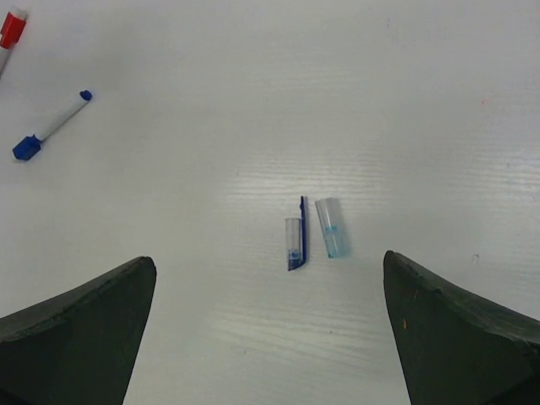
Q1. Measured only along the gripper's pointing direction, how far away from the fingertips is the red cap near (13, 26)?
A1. Around 31 cm

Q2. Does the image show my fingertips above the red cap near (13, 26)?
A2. No

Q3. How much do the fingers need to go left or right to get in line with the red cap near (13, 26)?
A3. Left 26 cm

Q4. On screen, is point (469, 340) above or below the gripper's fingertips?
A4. Below

